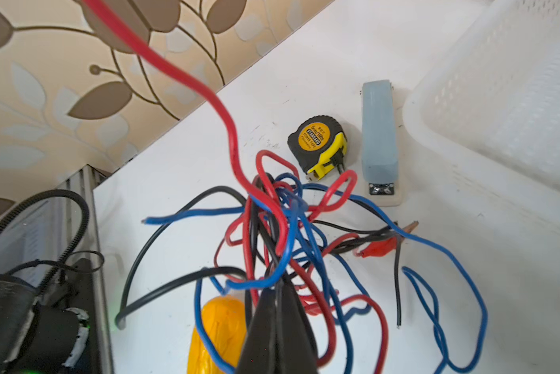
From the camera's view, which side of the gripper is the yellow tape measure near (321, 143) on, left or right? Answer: right
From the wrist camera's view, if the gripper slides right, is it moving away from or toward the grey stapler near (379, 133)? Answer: toward
